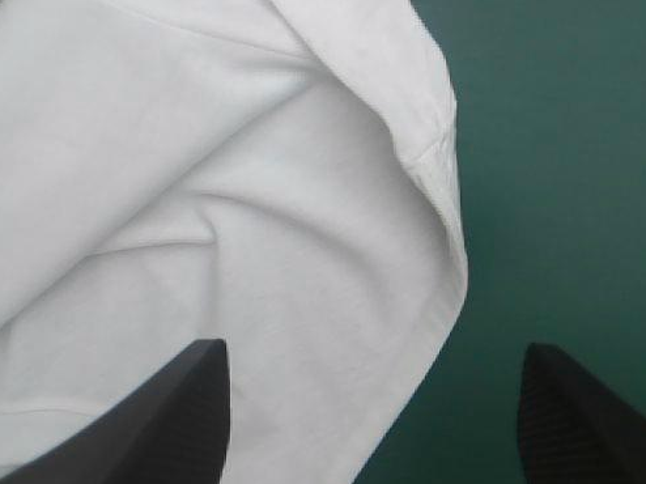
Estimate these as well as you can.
Q1. How far off is the white cloth at pixel (202,123) from whoever took this picture?
A1. Its depth is about 22.5 cm.

Q2. Could you work out how far sideways the hand must move to line up with the bare teal-green desk cover at pixel (617,59)?
A2. For the bare teal-green desk cover at pixel (617,59): 8.2 cm to the right.

Q3. Is the white cloth at pixel (202,123) left or right of the robot hand?
A3. Left!

Q4. find the forward offset of the bare teal-green desk cover at pixel (617,59) from the fingertips along the tool axis
A4. Looks like 12.0 cm.

